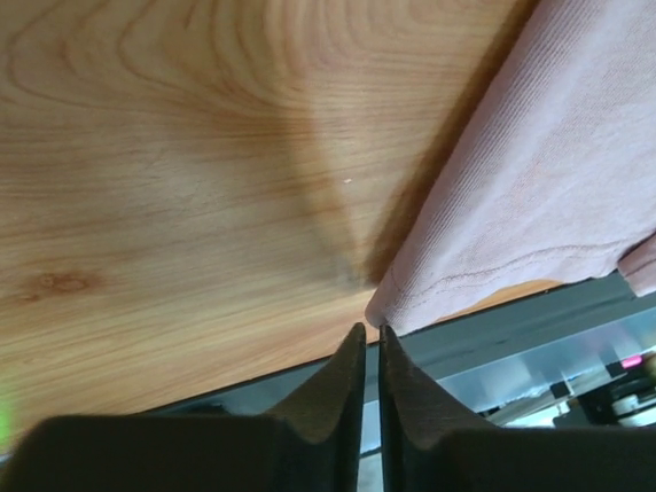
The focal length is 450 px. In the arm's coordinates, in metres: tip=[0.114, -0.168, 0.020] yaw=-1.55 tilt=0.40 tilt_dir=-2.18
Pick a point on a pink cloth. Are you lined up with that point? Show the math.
Pink cloth: pixel (592, 156)
Going straight down, the gripper lands at: (356, 292)
Gap right in the picture ≈ 0.067 m
Gap up in the picture ≈ 0.050 m
Picture right, in the arm's axes = (cos(yaw), sin(yaw)) = (cos(-1.55), sin(-1.55)) = (0.021, -1.000)
Picture up, in the arm's axes = (-sin(yaw), cos(yaw)) = (1.000, 0.021)
Move = gap right × picture right + gap up × picture up = 0.067 × (0.021, -1.000) + 0.050 × (1.000, 0.021) = (0.051, -0.066) m
Target = tip + move = (0.114, -0.168) + (0.051, -0.066) = (0.165, -0.234) m
Distance to move = √(0.051² + (-0.066)²) = 0.083 m
Lined up (within 0.02 m)? 0.083 ≥ 0.02, so no
